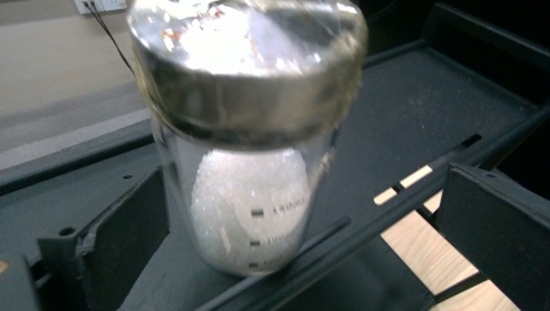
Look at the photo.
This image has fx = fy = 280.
Judge whether the spot at pixel [112, 123] lies more than 0.9 metres away from the camera. Write 1 for yes and 0 for no.
Answer:
1
Tell me the distance from the camera to the spot at pixel [55, 25]. I need it in m. Just the number.
Answer:
1.64
What distance is the spot at pixel [51, 25] from the camera at? I need it in m. Just the number.
Answer:
1.63
Of the spot at pixel [25, 27] and the spot at pixel [114, 17], is the latter farther from the camera? Write 1 for yes and 0 for no.
Answer:
1
Let me know the depth of the spot at pixel [42, 184]. I need it in m. Just the number.
Answer:
0.19
How far off is the spot at pixel [105, 42] from whoever took this picture? I need it in m. Just the number.
Answer:
1.84
